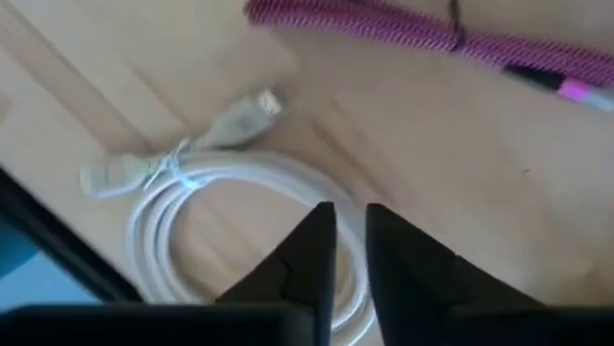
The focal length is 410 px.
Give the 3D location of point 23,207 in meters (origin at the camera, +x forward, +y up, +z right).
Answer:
(0.253, -0.021, -0.173)

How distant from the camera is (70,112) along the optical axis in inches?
8.65

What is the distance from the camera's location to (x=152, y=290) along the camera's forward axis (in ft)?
0.879

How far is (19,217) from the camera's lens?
258 mm

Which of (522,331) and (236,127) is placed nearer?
(522,331)

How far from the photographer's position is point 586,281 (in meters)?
0.208

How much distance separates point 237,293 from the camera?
0.062 m

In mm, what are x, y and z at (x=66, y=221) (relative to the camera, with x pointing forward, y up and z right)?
(256, -29, -147)

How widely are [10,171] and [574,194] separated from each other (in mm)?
306

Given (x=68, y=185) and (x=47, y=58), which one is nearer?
(x=47, y=58)

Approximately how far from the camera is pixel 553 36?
160 mm

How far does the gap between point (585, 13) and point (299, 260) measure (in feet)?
0.519

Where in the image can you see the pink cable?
[456,41]

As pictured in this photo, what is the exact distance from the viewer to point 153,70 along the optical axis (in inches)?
7.87

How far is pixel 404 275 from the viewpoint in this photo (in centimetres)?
7.5

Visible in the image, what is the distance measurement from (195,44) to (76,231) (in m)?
0.148

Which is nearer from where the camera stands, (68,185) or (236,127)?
(236,127)

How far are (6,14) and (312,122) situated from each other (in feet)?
0.527
